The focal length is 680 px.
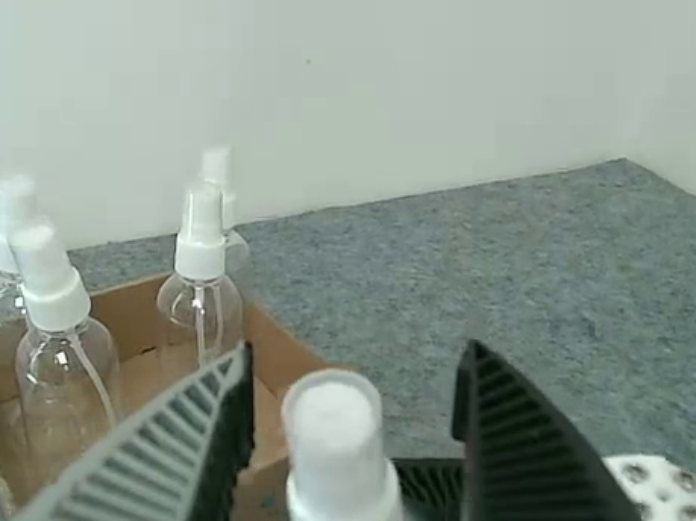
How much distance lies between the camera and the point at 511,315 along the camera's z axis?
0.598 m

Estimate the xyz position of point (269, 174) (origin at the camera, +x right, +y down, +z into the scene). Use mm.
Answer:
(-79, -86, 681)

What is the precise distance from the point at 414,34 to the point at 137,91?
27.7cm

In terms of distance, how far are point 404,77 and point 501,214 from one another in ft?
0.591

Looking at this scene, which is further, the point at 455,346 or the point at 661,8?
the point at 661,8

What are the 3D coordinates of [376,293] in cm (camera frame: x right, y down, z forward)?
(2.5, 2.9, 60.3)

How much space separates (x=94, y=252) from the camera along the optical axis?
608mm

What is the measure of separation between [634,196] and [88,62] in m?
0.615

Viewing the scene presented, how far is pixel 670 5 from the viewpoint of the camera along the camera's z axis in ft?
2.709

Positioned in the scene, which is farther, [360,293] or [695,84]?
[695,84]

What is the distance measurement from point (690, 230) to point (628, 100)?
0.210 metres

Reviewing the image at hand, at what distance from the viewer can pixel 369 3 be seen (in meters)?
0.630

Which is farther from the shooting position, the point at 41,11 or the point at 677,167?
the point at 677,167

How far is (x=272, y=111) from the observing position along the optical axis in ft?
2.107

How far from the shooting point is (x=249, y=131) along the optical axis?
64.2cm

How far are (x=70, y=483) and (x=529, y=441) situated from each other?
0.063 meters

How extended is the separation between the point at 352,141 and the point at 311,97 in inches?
2.93

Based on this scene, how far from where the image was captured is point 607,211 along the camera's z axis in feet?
2.549

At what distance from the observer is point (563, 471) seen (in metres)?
0.094

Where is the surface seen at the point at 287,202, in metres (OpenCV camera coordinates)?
(-0.063, -0.061, 0.707)

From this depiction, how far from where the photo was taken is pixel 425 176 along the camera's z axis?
0.784 m
